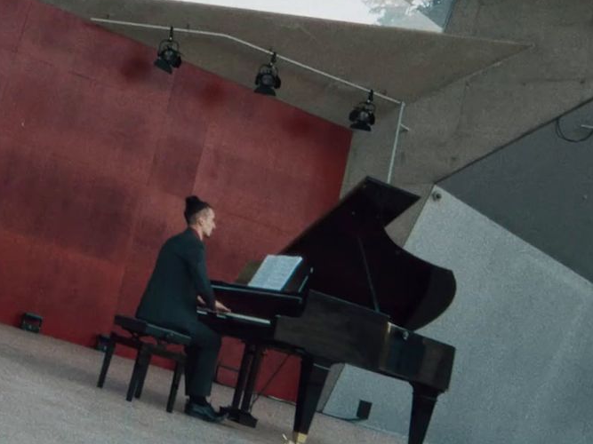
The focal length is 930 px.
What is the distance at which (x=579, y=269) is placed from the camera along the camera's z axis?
10496 millimetres

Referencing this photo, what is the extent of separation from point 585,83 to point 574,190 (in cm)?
117

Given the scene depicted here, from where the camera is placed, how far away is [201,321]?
5.47m

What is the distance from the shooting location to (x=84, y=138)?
35.2 feet

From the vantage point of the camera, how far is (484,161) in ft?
33.7

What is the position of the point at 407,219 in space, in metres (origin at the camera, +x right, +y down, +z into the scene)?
(1.22, -0.03, 10.67)

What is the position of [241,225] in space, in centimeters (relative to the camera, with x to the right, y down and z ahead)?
(-68, 5, 1148)

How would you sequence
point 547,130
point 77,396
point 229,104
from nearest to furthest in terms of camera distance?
point 77,396 → point 547,130 → point 229,104

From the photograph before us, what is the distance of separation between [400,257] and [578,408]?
6.21 metres

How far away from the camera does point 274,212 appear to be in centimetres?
1173

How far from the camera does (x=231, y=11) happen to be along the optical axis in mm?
10158

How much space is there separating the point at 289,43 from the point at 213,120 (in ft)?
4.92

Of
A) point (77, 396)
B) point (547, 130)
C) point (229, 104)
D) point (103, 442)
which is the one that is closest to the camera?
point (103, 442)

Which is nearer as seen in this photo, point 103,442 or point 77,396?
point 103,442

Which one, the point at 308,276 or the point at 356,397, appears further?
the point at 356,397

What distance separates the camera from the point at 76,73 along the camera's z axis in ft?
35.0

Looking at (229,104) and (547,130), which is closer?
(547,130)

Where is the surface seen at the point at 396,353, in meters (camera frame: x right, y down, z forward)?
(0.52, 0.69, 5.06)

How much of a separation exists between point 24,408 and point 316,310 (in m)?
1.78

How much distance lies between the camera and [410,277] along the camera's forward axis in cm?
538

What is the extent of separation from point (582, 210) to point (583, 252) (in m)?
0.53

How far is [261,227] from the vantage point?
1163 centimetres

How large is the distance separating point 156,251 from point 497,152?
4014 millimetres
